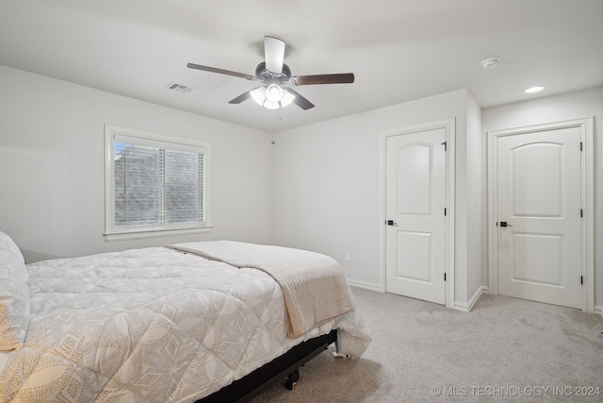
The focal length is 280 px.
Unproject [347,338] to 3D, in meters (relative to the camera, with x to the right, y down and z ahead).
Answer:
(0.34, 1.02, 2.10)

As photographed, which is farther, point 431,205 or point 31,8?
point 431,205

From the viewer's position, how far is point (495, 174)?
3652mm

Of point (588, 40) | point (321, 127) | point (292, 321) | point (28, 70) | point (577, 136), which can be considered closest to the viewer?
point (292, 321)

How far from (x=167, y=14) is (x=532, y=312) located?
14.3 ft

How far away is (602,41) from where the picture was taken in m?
2.18

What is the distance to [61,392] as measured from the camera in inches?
35.8

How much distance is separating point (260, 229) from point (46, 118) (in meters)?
3.07

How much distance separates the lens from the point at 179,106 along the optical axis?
3658 millimetres

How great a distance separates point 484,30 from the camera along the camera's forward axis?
81.0 inches

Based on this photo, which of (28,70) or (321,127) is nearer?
(28,70)

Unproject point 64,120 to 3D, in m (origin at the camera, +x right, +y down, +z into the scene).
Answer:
(-2.46, -0.84, 2.92)

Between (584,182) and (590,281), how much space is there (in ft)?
3.57

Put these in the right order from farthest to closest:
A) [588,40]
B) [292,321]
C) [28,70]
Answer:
[28,70]
[588,40]
[292,321]

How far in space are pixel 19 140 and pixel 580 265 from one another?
19.6 feet

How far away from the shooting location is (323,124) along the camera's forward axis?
14.4 feet

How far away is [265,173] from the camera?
4.98 meters

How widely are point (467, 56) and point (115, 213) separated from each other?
13.0 feet

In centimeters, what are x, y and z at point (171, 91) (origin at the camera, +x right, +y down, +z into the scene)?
(-147, -124, 316)

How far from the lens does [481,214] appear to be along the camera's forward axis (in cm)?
369

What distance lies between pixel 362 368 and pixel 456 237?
1.91 m

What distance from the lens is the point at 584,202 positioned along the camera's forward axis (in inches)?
123

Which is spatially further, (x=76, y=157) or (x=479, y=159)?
(x=479, y=159)
